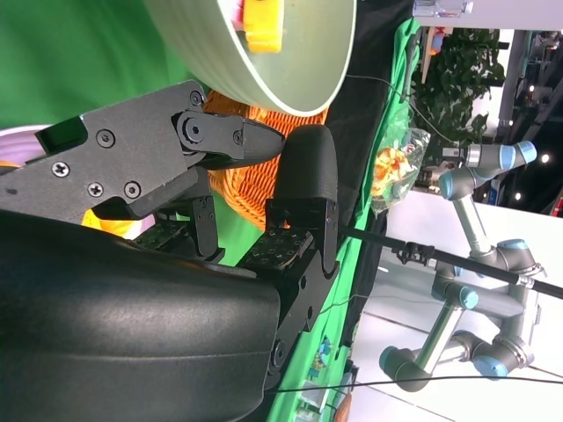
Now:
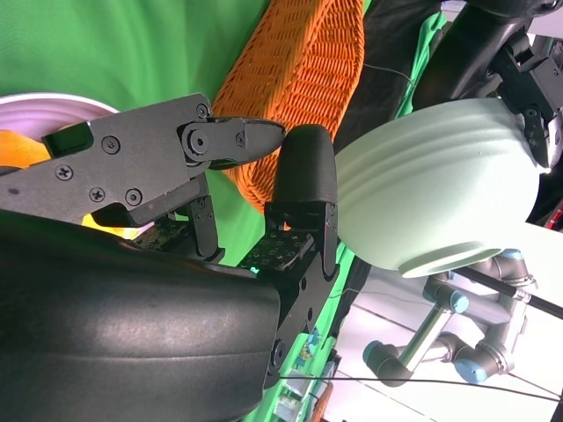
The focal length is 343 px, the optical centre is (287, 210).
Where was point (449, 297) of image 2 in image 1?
[458, 294]
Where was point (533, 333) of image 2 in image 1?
[549, 322]
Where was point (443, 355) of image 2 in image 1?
[461, 354]
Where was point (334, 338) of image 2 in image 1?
[348, 347]
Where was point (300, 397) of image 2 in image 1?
[317, 409]
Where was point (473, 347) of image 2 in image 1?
[490, 343]
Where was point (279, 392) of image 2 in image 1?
[295, 406]
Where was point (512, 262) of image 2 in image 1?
[517, 252]
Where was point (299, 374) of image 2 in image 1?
[313, 385]
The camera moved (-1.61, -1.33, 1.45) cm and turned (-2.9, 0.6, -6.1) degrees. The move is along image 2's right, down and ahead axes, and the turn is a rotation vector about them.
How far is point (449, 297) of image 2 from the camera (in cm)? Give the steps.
Same point in image 1: (458, 294)
Lens distortion: small
With the camera's turn undone = (458, 294) rotated by (2.9, -0.6, 6.1) degrees = (443, 293)
Parallax in x = 443 − 449 = -6 px, too small to triangulate
Depth by eye ≈ 124.7 cm
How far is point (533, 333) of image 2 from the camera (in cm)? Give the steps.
Same point in image 1: (549, 322)
Lens distortion: small
With the camera's turn undone = (549, 322) rotated by (2.9, -0.6, 6.1) degrees = (527, 329)
Parallax in x = 527 − 533 = -6 px, too small to triangulate
Depth by eye ≈ 150.4 cm
